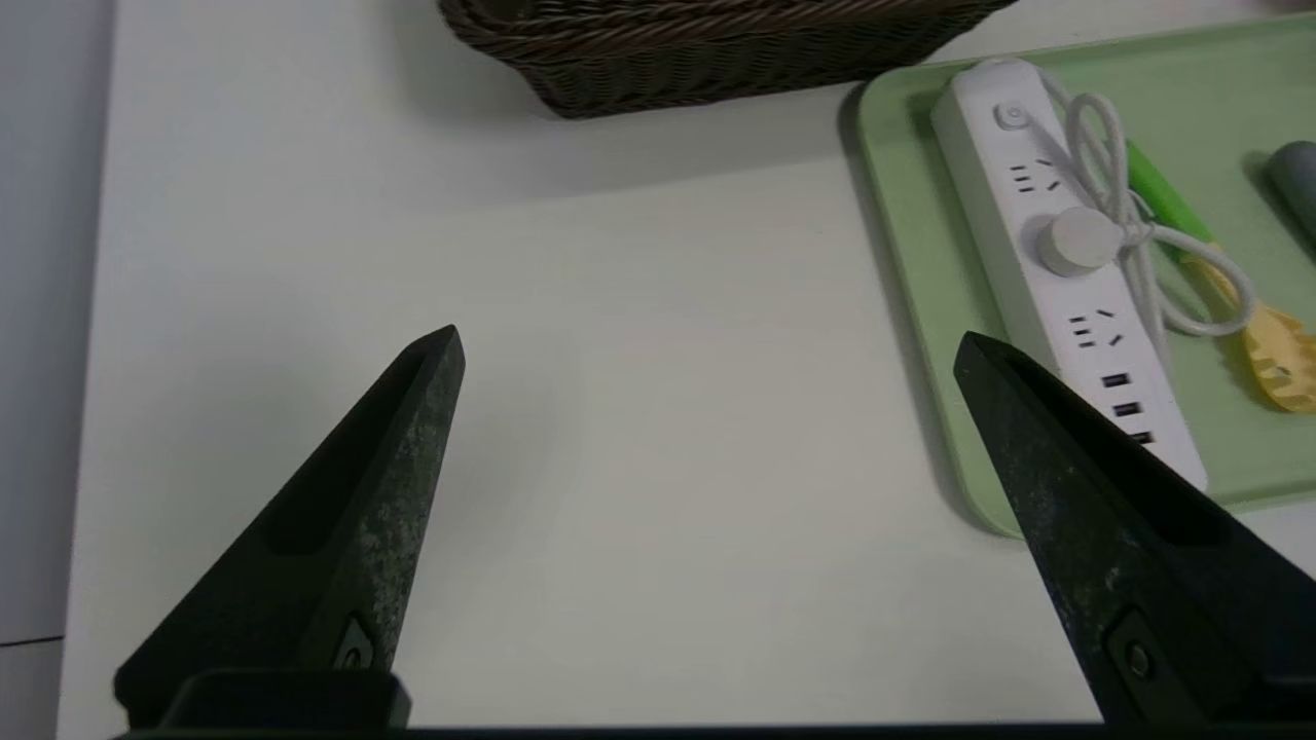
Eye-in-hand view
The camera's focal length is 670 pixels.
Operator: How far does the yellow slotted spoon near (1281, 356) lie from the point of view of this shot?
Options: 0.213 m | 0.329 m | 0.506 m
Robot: 0.329 m
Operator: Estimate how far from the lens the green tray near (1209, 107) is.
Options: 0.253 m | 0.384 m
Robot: 0.384 m
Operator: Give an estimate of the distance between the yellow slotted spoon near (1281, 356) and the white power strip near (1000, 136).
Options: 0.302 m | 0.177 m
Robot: 0.177 m
